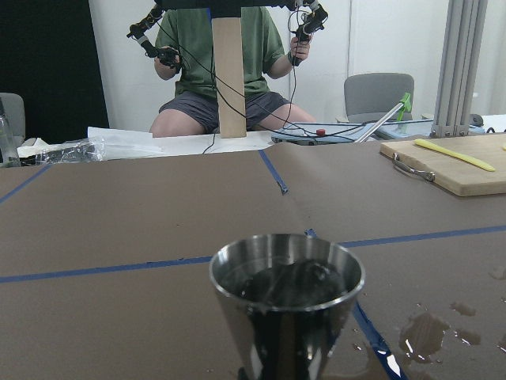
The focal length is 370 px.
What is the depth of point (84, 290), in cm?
32.0
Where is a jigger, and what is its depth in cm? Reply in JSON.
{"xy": [283, 310], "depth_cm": 15.4}
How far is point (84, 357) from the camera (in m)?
0.25
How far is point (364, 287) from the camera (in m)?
0.30
